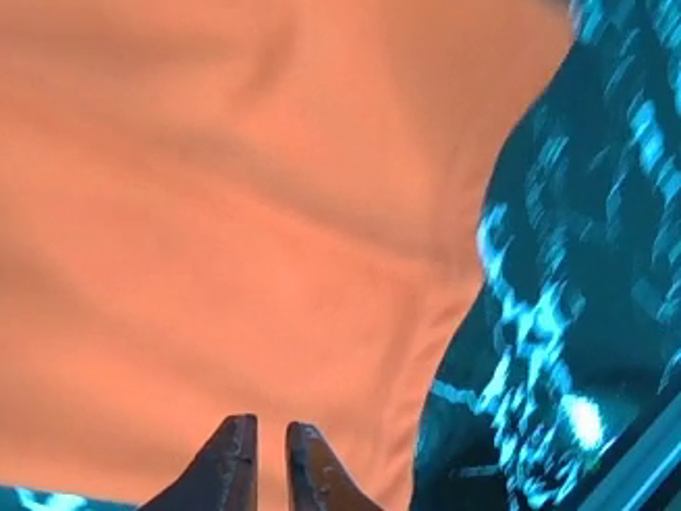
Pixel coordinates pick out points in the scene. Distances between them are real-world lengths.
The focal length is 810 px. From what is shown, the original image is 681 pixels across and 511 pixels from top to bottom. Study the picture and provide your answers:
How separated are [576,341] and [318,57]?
0.186 metres

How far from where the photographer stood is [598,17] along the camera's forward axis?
1.108 ft

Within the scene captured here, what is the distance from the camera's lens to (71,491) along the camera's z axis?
0.751 feet

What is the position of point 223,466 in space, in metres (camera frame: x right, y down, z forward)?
(-0.016, 0.029, 0.109)

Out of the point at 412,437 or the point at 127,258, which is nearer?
the point at 127,258

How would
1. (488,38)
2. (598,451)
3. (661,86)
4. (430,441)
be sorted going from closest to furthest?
(488,38) < (430,441) < (661,86) < (598,451)

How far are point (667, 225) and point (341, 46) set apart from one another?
208 mm

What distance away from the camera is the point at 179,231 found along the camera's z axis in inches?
9.38

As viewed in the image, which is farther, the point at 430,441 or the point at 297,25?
the point at 430,441

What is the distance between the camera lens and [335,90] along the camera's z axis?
0.862 feet

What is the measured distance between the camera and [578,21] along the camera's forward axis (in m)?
0.331

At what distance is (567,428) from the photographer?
0.377 meters

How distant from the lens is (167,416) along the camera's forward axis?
0.802ft

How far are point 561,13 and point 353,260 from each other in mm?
123

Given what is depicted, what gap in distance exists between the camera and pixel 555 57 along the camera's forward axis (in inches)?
12.16

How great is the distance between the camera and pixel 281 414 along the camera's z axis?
27.0cm

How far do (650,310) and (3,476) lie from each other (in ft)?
1.006

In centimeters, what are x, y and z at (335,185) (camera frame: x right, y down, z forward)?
(-0.2, -2.2, 26.8)

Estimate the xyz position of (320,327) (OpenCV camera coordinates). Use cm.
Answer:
(-0.7, 2.5, 27.4)

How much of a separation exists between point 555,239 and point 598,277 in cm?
3.8

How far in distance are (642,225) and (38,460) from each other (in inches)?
11.16

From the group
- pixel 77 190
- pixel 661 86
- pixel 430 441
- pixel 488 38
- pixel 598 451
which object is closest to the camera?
pixel 77 190
